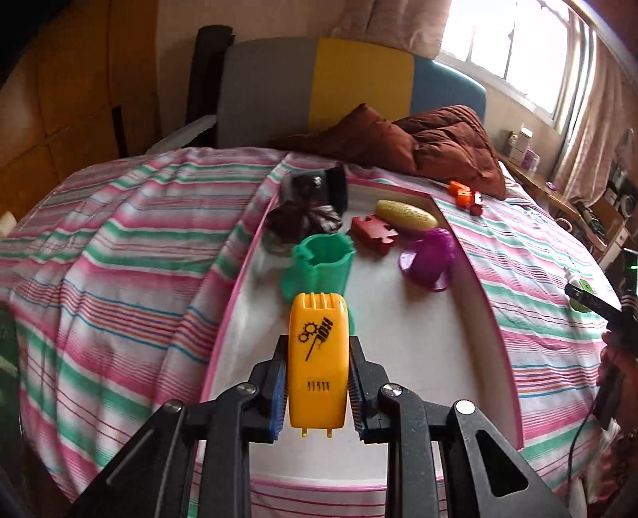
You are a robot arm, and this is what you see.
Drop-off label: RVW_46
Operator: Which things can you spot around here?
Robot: I can see a yellow pronged object, a green cup, a purple item, a red block, a tray, a striped bedspread, a brown bundle of fabric, curtains and a window.
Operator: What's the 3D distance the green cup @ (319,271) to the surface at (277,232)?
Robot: 3.0 in
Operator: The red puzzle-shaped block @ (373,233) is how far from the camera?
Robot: 8.9 in
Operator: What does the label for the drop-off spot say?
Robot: The drop-off label says RVW_46.
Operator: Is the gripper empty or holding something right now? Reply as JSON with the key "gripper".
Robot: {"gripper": "holding something"}
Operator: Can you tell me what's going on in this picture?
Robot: A black gripper holds a yellow object with two metal prongs above a tray of small colourful items on a bed with striped covers.
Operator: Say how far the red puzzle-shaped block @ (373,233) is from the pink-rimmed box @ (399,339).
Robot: 4.2 in
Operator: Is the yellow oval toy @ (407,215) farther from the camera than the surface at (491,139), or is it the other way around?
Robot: the surface at (491,139)
